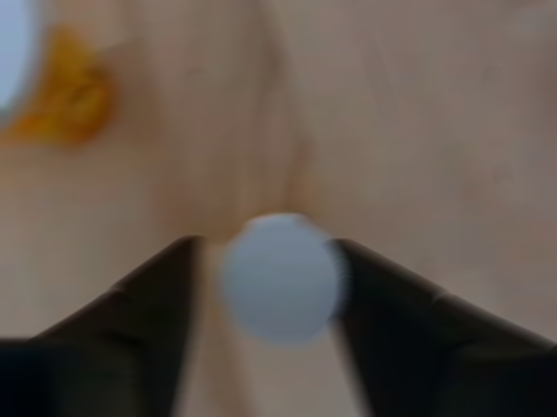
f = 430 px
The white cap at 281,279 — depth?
87 mm.
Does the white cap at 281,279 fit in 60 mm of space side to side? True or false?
True.
